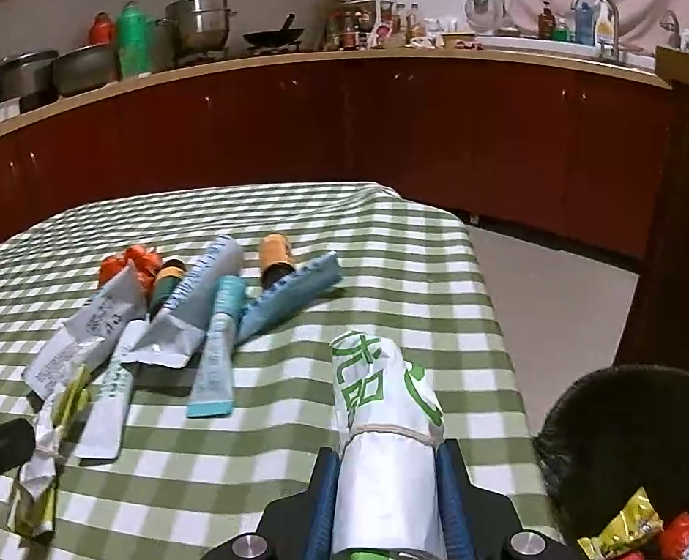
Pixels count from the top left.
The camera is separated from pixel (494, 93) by 159.5 cm.
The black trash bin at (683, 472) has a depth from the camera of 26.1 cm.
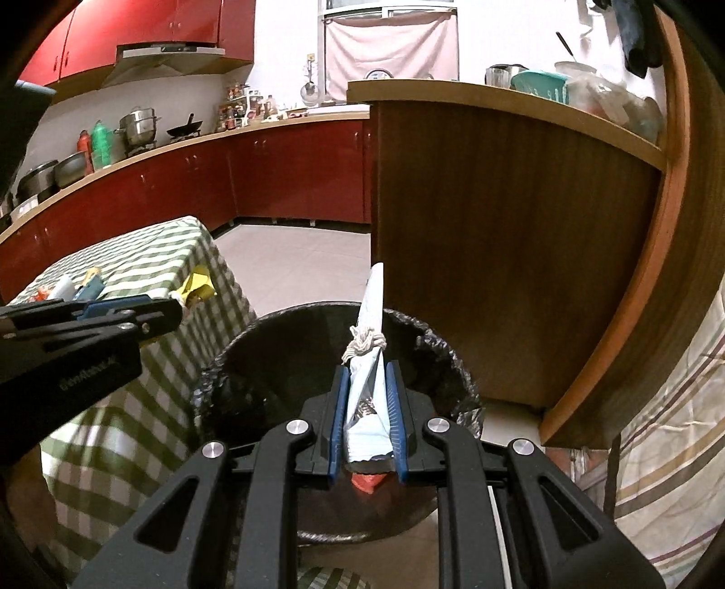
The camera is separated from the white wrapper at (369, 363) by 12.0 cm.
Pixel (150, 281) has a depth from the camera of 21.7 cm.
